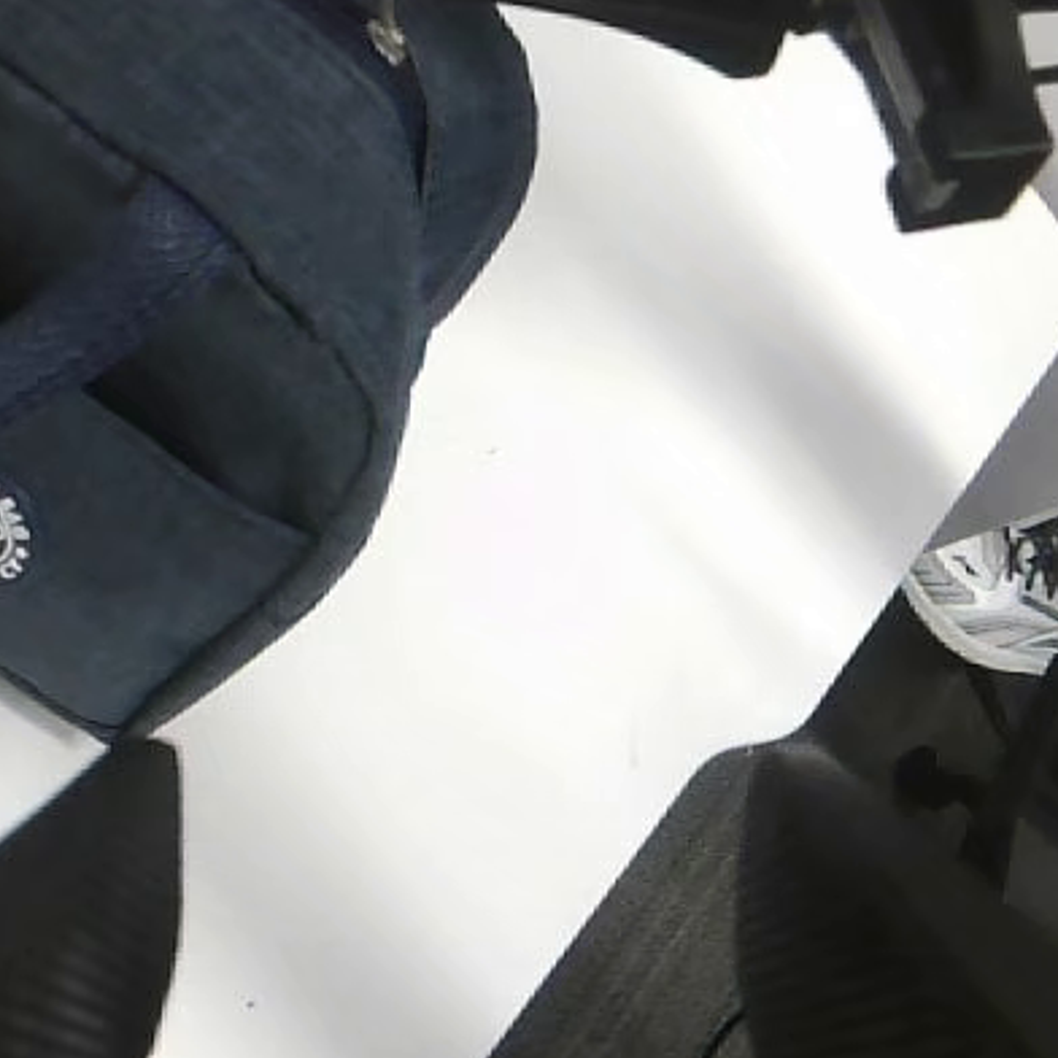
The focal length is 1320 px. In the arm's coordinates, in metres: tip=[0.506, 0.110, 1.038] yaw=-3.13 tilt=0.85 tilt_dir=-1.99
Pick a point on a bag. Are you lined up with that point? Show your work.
Bag: at (68, 209)
Where the gripper would land if lowered straight down: (16, 985)
Gap right in the image: about -0.033 m (as if seen from straight overhead; perspective puts the point's pixel right of the landing spot)
Gap up in the image: about 0.114 m
Image right, in the arm's axes = (cos(yaw), sin(yaw)) = (cos(-3.13), sin(-3.13)) = (-1.000, -0.012)
Image up, in the arm's axes = (-sin(yaw), cos(yaw)) = (0.012, -1.000)
Move = gap right * image right + gap up * image up = -0.033 * (-1.000, -0.012) + 0.114 * (0.012, -1.000) = (0.034, -0.114) m
Goal = tip + move = (0.506, 0.110) + (0.034, -0.114) = (0.540, -0.004) m
Distance to move = sqrt(0.034^2 + (-0.114)^2) = 0.119 m
Lined up (within 0.02 m)? 0.119 >= 0.02, so no
